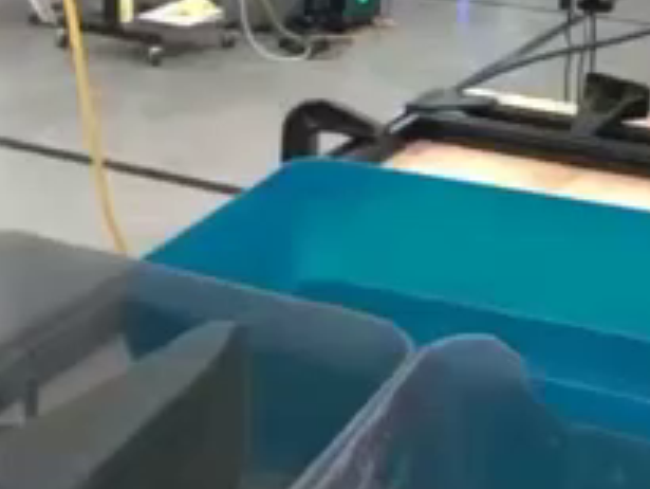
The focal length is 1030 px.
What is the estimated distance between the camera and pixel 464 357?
0.342 meters

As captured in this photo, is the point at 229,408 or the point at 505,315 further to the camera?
the point at 505,315

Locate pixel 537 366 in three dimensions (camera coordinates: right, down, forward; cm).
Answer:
(10.3, 5.9, 49.1)

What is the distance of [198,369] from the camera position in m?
0.095

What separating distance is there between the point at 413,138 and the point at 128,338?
42.9cm

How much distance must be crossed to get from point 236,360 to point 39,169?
10.208 feet

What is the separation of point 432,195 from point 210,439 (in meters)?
0.440

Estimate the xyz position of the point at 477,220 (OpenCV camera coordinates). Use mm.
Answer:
(79, -12, 524)

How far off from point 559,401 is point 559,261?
0.178 meters

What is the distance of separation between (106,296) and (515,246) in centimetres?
21.7

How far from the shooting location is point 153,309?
1.286ft

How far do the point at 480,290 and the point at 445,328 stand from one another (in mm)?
30

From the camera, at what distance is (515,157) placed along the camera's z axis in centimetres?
76.6

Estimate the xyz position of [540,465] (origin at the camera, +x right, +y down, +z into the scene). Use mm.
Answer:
(75, 75, 351)

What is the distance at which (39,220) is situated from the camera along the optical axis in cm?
275.2

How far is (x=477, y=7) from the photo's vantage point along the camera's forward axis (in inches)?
200.80

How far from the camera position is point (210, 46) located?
4492 mm

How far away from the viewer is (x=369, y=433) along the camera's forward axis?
304 mm

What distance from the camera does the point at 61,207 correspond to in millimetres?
2846
